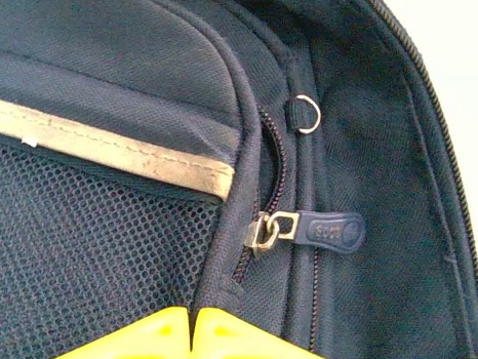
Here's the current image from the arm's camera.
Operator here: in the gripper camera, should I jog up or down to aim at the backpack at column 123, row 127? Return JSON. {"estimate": "up"}
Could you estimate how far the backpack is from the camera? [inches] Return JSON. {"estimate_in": 4}
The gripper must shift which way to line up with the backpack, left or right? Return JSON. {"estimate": "left"}
